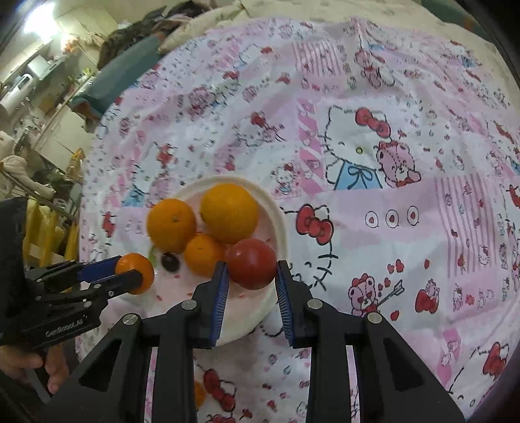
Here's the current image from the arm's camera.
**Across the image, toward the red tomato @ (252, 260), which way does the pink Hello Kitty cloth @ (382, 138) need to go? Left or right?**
Left.

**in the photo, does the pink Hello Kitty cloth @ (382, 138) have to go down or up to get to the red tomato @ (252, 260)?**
Down.

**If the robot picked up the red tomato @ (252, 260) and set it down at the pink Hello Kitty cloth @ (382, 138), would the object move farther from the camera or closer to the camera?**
Farther.

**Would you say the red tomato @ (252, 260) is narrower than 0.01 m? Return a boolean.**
False

